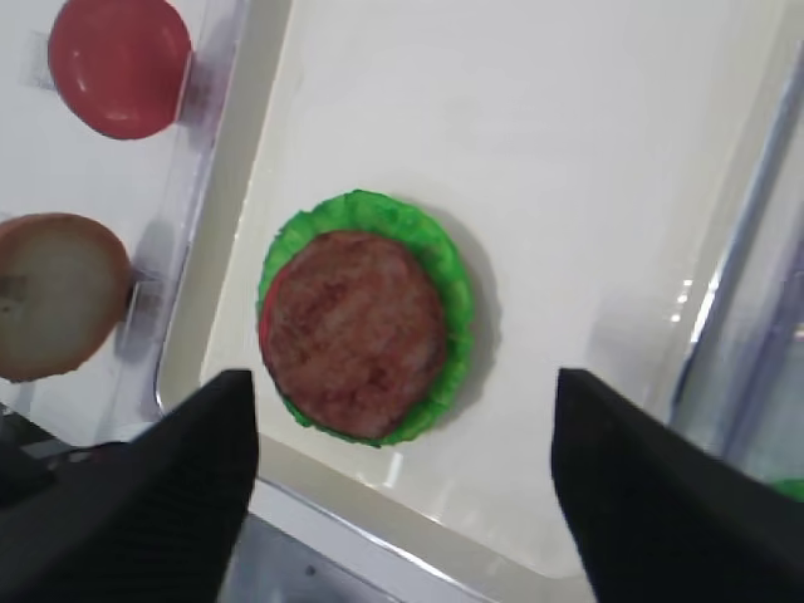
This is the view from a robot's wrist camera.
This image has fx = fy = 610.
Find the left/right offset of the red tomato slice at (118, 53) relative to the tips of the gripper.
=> I'd say 14.2cm left.
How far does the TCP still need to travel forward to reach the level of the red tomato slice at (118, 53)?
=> Roughly 22.6cm ahead of the tips.
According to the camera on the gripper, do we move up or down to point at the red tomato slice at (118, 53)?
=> Go up to aim at the red tomato slice at (118, 53).
